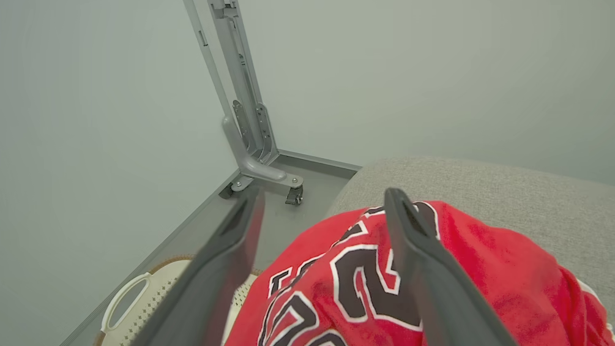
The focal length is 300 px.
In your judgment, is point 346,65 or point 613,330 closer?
point 613,330

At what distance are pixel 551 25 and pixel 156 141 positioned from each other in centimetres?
78.3

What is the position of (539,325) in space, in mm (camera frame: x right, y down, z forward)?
(128, 84, 155)

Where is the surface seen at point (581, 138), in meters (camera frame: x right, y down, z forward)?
(0.510, -0.066, 0.531)

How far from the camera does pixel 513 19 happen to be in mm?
485

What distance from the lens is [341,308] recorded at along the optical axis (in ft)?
0.48

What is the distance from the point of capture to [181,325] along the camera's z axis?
6.2 centimetres

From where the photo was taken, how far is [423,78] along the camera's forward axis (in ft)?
2.03

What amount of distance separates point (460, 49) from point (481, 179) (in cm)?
31.6

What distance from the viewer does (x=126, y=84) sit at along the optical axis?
1.946 ft

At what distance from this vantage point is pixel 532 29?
0.48 meters

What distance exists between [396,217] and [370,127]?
69.9cm

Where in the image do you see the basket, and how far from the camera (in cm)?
[136,313], 49.8 cm

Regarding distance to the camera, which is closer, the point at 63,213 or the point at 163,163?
the point at 63,213

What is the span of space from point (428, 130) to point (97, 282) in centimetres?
79.0

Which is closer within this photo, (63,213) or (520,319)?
(520,319)

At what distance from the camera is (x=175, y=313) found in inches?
2.47

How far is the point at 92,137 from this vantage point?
1.821ft
